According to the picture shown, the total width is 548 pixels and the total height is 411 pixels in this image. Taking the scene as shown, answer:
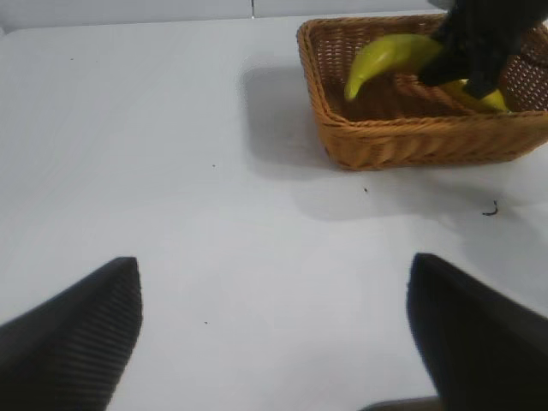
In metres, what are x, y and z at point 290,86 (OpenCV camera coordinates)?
(0.013, -0.126, 0.519)

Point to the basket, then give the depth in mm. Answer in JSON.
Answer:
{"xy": [411, 141], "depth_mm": 386}

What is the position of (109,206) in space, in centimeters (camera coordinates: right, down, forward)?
(-15.3, 1.1, 40.0)

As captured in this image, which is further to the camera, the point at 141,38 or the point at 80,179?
the point at 141,38

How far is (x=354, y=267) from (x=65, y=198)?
0.873ft

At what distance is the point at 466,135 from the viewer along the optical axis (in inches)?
15.30

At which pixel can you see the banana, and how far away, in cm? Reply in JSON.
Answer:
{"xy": [390, 56], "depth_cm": 41.6}

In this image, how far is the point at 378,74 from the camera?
0.44 meters

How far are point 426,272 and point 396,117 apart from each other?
0.38 metres

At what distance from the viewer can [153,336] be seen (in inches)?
12.98

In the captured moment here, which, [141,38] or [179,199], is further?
[141,38]

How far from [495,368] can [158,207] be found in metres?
0.35

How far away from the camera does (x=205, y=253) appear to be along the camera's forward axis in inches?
14.66

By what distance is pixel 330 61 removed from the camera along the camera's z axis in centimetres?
49.5

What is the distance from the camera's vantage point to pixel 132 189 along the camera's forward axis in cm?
41.2

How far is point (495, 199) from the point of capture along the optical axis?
1.388 feet

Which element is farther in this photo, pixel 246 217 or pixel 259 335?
pixel 246 217

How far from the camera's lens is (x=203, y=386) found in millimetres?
311

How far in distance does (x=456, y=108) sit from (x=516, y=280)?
0.648 feet
